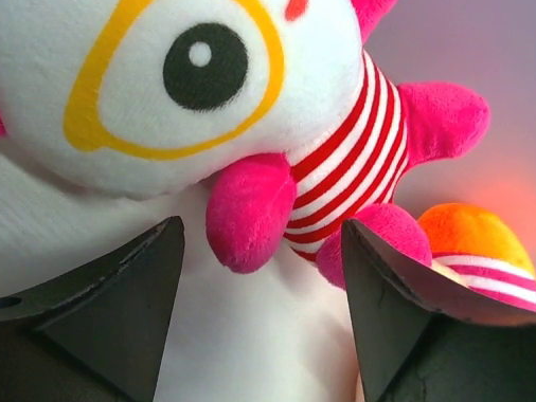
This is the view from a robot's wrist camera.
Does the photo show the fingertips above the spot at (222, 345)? yes
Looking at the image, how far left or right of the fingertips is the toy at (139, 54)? left 0.028 m
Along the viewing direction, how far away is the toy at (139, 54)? 0.098 m
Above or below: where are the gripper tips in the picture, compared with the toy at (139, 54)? below
